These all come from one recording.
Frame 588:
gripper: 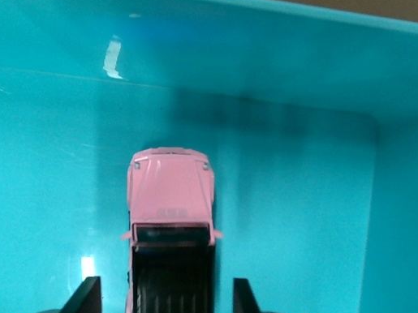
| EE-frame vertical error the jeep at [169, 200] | up: 4.3 cm |
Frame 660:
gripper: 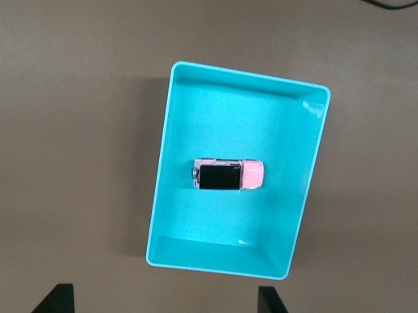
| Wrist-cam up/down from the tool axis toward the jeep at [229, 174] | up |
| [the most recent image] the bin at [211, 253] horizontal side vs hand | right |
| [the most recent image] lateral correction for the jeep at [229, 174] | right |
